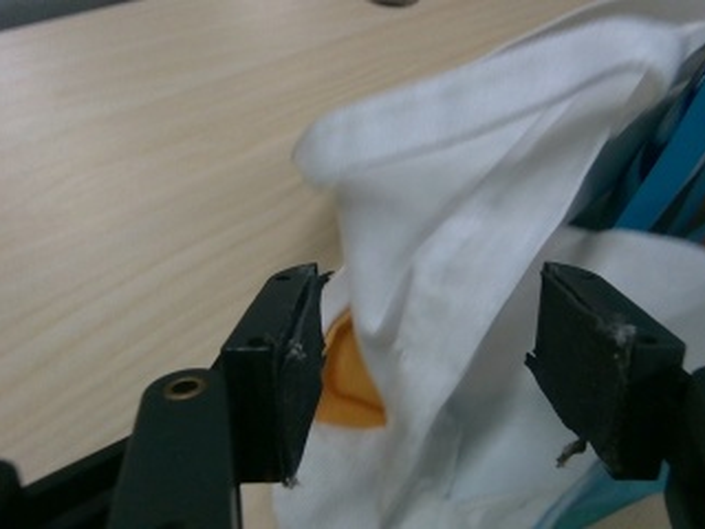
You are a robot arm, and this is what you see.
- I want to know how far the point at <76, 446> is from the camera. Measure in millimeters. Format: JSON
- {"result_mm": 172}
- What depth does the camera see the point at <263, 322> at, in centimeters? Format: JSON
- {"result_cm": 7.9}
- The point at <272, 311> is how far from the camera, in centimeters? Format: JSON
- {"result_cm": 8.3}
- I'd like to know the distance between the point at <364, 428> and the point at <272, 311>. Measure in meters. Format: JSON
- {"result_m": 0.104}
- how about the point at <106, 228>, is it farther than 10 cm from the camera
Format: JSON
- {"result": true}
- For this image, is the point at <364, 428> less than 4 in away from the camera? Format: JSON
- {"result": false}
